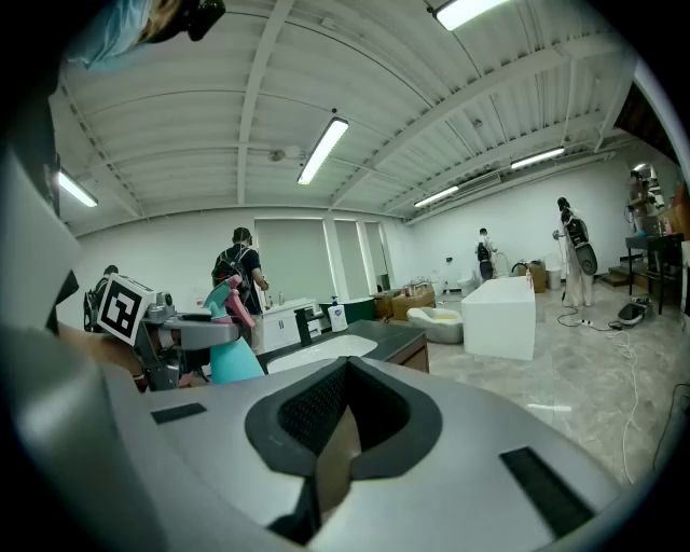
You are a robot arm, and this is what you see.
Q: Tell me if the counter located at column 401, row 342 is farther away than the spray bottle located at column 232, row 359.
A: Yes.
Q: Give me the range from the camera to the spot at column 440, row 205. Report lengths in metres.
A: 4.18 metres.
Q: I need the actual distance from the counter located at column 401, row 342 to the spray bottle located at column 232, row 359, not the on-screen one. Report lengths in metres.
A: 0.61 metres.
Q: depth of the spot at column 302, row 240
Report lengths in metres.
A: 3.41 metres.
